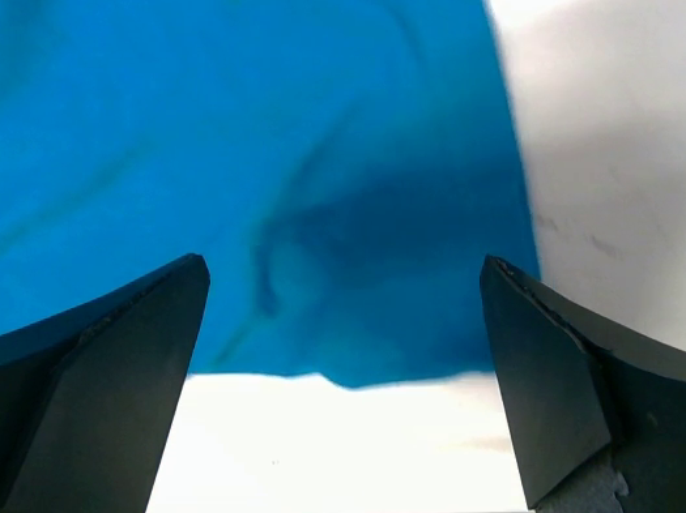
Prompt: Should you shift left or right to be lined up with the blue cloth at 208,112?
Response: Left

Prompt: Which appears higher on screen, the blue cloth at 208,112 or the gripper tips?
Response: The blue cloth at 208,112

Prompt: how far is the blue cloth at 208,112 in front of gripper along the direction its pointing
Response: Around 5.4 cm

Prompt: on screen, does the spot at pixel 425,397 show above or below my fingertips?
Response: Below

